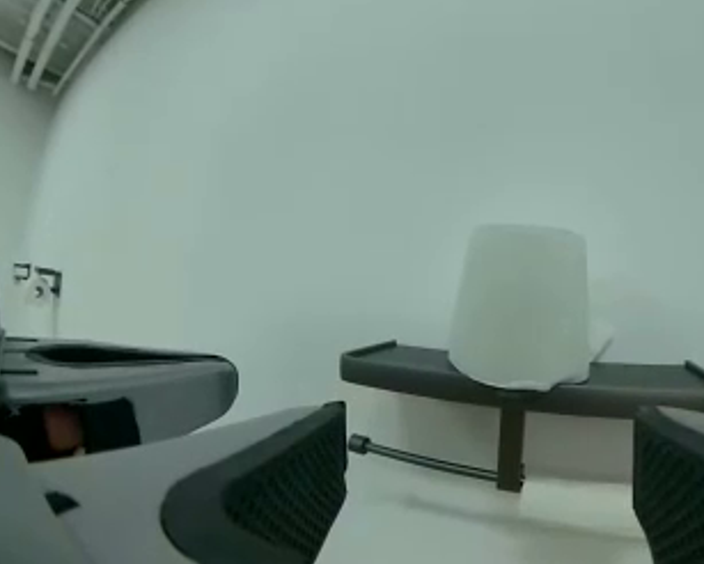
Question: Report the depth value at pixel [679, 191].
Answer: About 22.9 cm

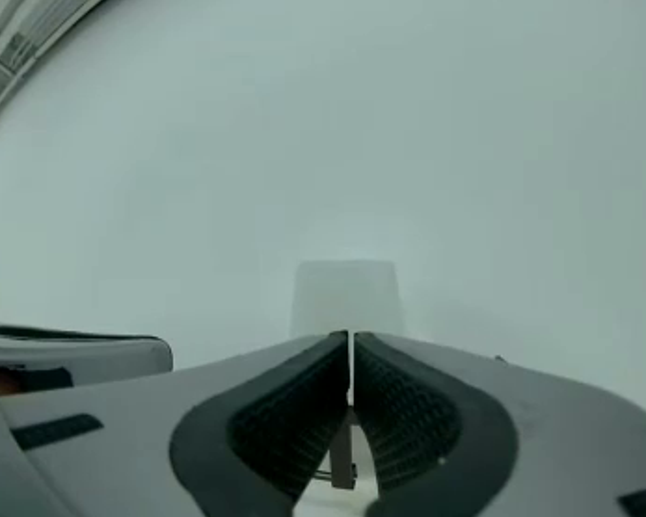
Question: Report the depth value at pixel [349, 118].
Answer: About 38.2 cm

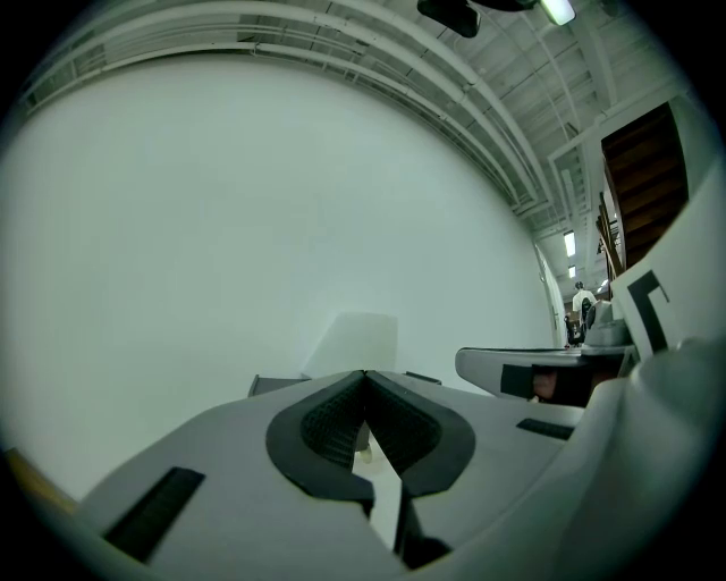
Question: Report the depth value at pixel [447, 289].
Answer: About 52.0 cm

